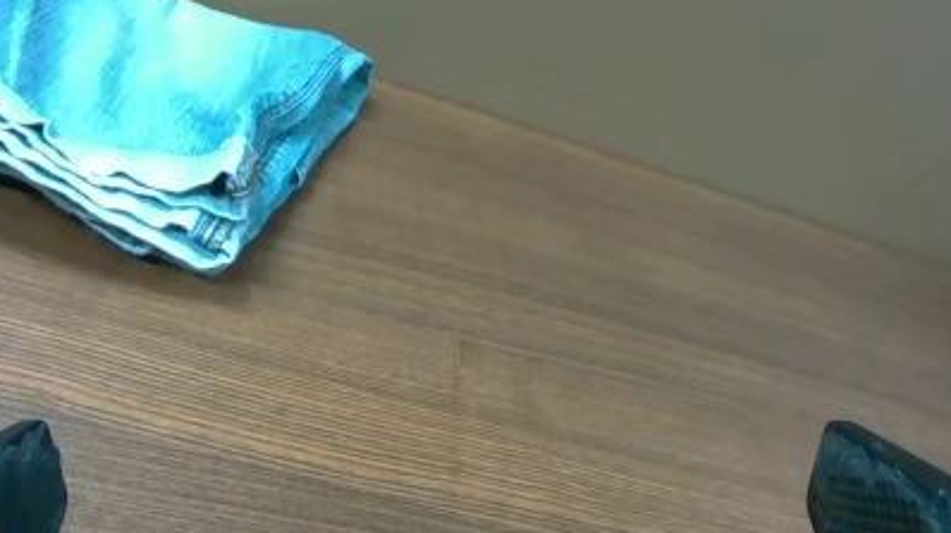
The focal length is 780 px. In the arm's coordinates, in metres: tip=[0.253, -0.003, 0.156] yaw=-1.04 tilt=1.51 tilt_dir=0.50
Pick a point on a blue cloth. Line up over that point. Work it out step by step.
Blue cloth: pixel (37, 72)
Spot straight below the gripper: below the image
Error right in the image ≈ -0.169 m
Error up in the image ≈ 0.301 m
Image right, in the arm's axes = (cos(yaw), sin(yaw)) = (cos(-1.04), sin(-1.04)) = (0.506, -0.862)
Image up, in the arm's axes = (-sin(yaw), cos(yaw)) = (0.862, 0.506)
Move = error right · image right + error up · image up = -0.169 · (0.506, -0.862) + 0.301 · (0.862, 0.506) = (0.174, 0.298) m
Target = tip + move = (0.253, -0.003) + (0.174, 0.298) = (0.427, 0.295) m
Distance to move = √(0.174² + 0.298²) = 0.345 m
Lined up already (within 0.02 m)? 0.345 ≥ 0.02, so no
